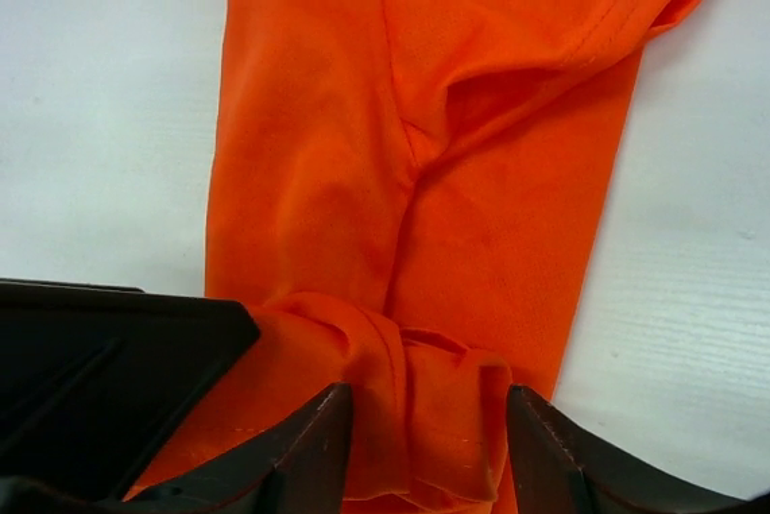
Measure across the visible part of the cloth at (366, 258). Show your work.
True size ≈ 14.4 cm
Edge pixels: (209, 209), (570, 323)
Apparent size = √((570 − 209)² + (323 − 209)²) = 379 px
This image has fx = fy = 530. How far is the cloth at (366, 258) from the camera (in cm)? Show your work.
Distance from the camera = focal length × true size / apparent size = 530 × 14.4 / 379 = 20.1 cm
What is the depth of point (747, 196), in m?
0.178
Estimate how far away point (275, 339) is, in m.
0.150
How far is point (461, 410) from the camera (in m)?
0.146
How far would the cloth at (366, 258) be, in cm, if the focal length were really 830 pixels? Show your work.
Distance from the camera = focal length × true size / apparent size = 830 × 14.4 / 379 = 31.5 cm
